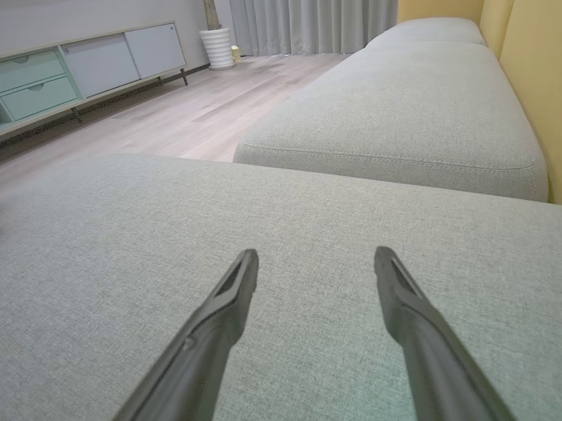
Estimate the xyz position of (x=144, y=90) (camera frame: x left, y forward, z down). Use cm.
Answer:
(124.4, 286.5, -109.7)

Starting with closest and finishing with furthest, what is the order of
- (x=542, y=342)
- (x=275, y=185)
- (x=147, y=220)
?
(x=542, y=342), (x=147, y=220), (x=275, y=185)

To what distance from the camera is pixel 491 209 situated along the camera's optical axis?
25.2cm

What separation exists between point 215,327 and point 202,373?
0.50 inches

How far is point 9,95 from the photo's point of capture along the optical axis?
68.36 inches

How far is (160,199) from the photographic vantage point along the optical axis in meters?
0.343

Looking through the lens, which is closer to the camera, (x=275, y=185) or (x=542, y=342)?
(x=542, y=342)

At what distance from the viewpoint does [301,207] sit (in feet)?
0.938

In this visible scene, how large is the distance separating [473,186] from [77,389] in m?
0.486

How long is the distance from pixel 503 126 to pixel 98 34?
2467 mm

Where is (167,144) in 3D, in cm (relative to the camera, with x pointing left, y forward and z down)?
(59.2, 161.8, -34.7)

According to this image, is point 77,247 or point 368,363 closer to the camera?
point 368,363

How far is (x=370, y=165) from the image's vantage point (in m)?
0.464

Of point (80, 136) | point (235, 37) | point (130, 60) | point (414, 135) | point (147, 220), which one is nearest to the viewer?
point (147, 220)

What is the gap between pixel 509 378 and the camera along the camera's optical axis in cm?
12.6

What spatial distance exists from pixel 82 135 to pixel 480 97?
220.0 centimetres

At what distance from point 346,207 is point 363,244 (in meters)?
0.061

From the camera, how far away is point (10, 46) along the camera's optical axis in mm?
1970

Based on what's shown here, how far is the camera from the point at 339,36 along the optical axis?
333.9 cm

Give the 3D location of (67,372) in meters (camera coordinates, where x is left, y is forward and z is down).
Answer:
(0.131, 0.179, 0.100)

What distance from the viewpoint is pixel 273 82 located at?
2.545m

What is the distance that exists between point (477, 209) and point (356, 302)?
0.555 feet

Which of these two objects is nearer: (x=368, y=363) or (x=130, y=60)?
(x=368, y=363)
